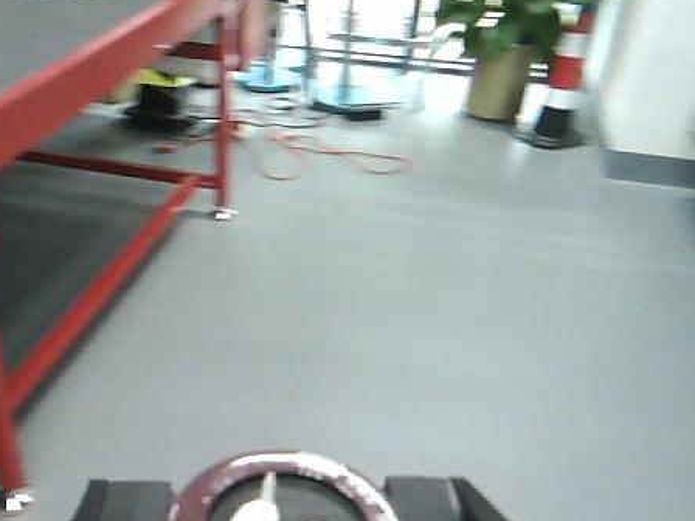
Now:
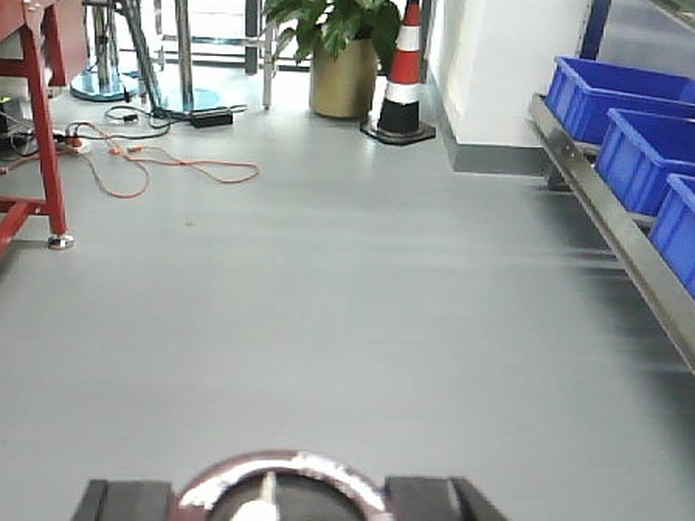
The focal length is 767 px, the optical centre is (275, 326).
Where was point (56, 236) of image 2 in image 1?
[220, 208]
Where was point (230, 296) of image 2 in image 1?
[373, 274]
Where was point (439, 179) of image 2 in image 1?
[590, 184]
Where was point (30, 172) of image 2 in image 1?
[199, 151]
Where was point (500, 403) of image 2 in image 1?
[630, 396]
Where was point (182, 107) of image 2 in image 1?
[338, 102]
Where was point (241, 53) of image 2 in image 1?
[398, 54]
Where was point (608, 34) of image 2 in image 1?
out of view
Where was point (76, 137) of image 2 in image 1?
[238, 122]
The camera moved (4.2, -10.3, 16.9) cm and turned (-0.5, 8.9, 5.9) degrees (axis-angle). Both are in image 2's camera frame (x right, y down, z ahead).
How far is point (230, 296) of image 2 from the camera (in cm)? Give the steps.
In image 1: (373, 274)
Lens distortion: small
Without the rotation = (373, 274) rotated by (0.5, -8.9, -5.9) degrees = (247, 264)
Parallax in y = 264 − 296 = -32 px
Pixels from centre = 264 − 326 = -62 px
Depth = (focal length × move down − pixels from centre × move ahead) / parallax = (767 × (-10.3) − (-62) × 16.9) / (-32) = (-7900.1 − (-1047.8)) / (-32) = -6852.3 / (-32) = 214.1 cm
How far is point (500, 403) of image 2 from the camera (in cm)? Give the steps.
In image 1: (630, 396)
Lens distortion: small
Without the rotation = (630, 396) rotated by (0.5, -8.9, -5.9) degrees = (499, 357)
Parallax in y = 357 − 403 = -46 px
Pixels from centre = 357 − 326 = 31 px
Depth = (focal length × move down − pixels from centre × move ahead) / parallax = (767 × (-10.3) − 31 × 16.9) / (-46) = (-7900.1 − 523.9) / (-46) = -8424 / (-46) = 183.1 cm
